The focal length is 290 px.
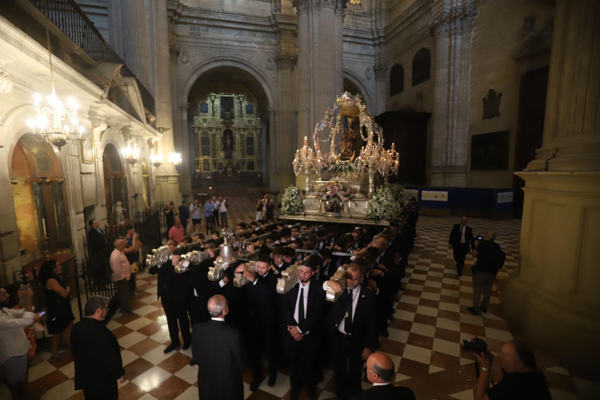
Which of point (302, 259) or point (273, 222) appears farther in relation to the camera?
point (273, 222)

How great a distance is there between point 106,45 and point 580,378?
11.5 metres

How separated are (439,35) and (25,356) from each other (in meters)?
19.6

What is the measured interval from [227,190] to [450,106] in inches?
780

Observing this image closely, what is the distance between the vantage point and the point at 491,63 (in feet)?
47.0

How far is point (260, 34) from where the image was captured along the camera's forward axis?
19.3m

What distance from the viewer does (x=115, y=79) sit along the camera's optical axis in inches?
286

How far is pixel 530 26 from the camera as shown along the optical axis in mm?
12516

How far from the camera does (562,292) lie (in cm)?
369

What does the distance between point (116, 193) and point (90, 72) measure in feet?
11.1

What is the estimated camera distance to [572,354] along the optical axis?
3451 mm

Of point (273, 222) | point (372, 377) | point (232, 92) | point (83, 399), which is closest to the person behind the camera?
point (372, 377)

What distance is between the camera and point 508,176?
46.0ft

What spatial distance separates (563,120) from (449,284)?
12.6ft

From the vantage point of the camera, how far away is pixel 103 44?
7973mm

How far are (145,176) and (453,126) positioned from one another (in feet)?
51.0

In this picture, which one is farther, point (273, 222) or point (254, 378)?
point (273, 222)

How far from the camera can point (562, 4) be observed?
3996 millimetres

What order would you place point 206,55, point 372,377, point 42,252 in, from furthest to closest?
point 206,55 → point 42,252 → point 372,377

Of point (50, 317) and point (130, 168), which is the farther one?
point (130, 168)

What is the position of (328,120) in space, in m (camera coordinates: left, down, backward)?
(-1.08, -3.05, -11.21)

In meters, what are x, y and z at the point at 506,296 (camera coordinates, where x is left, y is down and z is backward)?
(-3.33, 1.56, -4.70)

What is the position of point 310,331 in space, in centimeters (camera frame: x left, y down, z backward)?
(-12, 142, -315)
